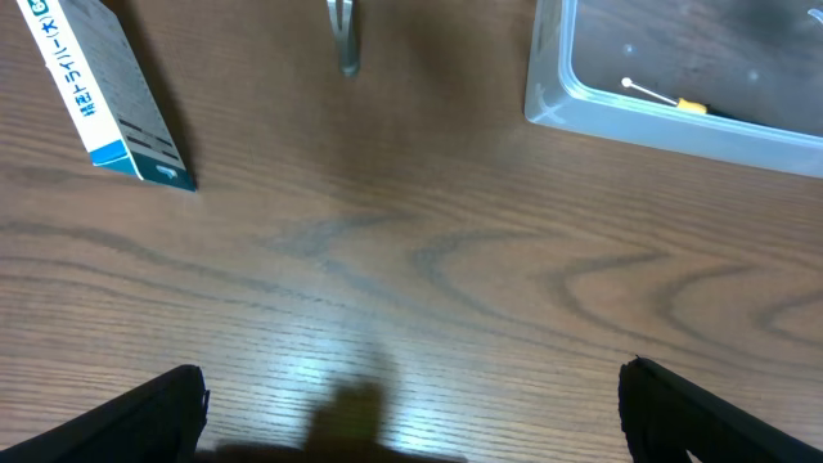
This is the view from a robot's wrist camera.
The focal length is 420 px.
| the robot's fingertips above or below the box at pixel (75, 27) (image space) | Below |
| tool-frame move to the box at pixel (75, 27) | Left 8.0 inches / up 2.9 inches / forward 8.0 inches |
